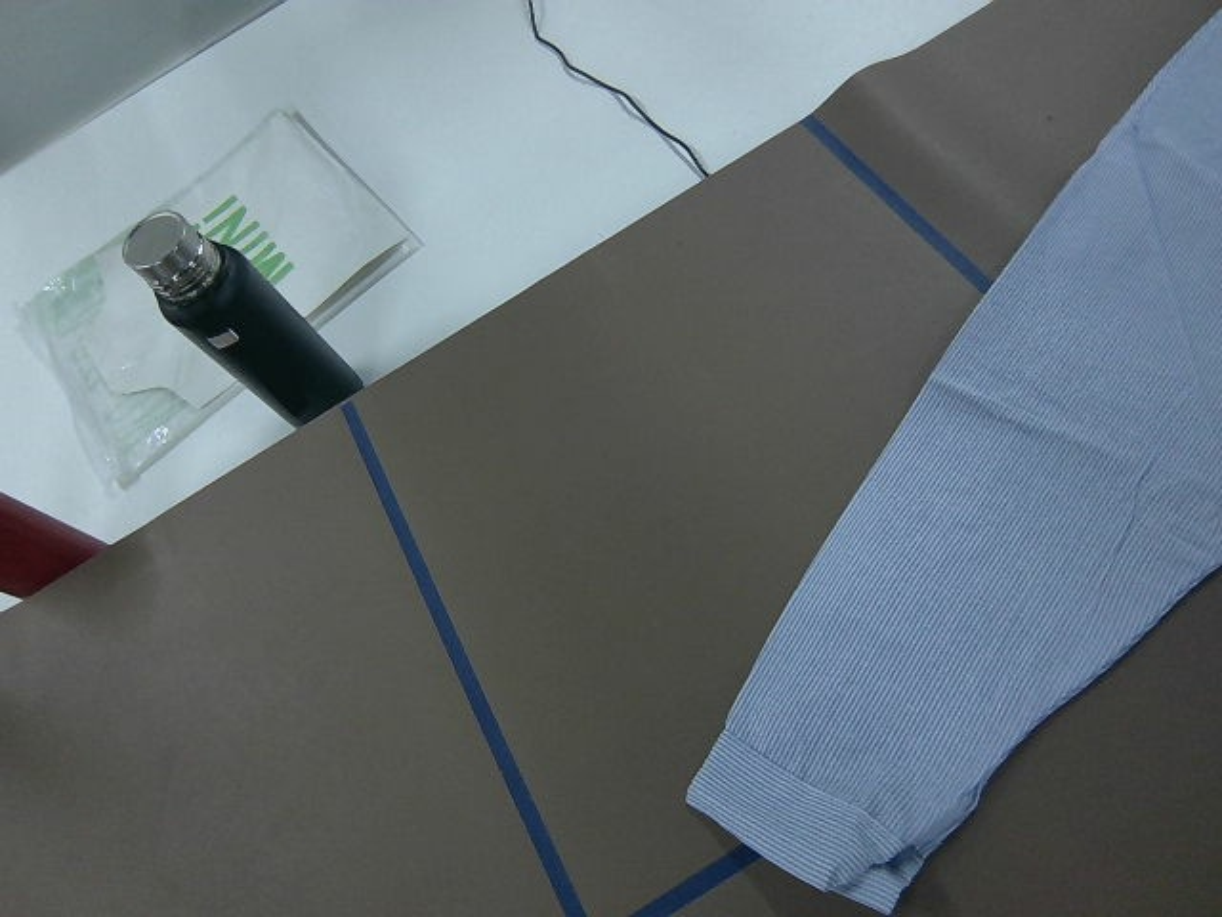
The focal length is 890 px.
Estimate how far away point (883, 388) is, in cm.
54.9
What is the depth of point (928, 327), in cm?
55.9
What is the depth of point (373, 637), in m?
0.562
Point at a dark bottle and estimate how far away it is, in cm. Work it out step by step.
Pixel: (214, 297)
Opposite edges: (205, 350), (270, 285)
Apparent span = √((270 − 205)² + (350 − 285)²) = 92 px
Physical span ≈ 6.8 cm
Depth = focal length × physical span ÷ apparent span = 890 × 6.8 ÷ 92 = 65.8 cm
